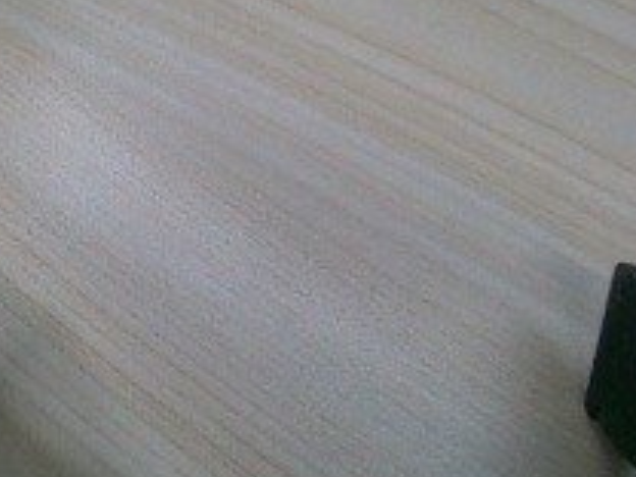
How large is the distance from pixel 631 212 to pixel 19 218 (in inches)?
4.10

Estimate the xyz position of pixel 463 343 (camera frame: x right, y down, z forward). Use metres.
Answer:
(0.022, 0.016, 0.108)

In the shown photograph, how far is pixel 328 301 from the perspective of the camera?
4.23 inches

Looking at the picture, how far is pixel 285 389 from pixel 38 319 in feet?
0.130

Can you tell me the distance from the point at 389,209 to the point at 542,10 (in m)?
0.059

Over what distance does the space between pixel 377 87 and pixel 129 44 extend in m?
0.048

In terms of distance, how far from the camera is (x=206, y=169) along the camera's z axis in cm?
11.5

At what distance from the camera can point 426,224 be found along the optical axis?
0.117 meters

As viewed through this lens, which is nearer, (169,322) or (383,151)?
(169,322)

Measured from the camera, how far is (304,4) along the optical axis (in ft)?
0.445

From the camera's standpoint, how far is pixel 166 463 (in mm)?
92

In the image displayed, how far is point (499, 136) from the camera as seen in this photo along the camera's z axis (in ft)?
0.418

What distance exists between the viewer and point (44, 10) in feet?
0.413

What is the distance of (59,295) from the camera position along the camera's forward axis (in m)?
0.101

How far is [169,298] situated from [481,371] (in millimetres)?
49

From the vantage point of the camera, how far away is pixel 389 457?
0.322 feet

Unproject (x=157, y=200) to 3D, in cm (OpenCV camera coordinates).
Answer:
(-2.7, -0.7, 11.1)

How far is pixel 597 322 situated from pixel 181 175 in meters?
0.071

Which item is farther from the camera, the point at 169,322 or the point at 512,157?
the point at 512,157

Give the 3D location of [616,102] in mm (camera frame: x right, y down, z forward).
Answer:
(55, -26, 135)
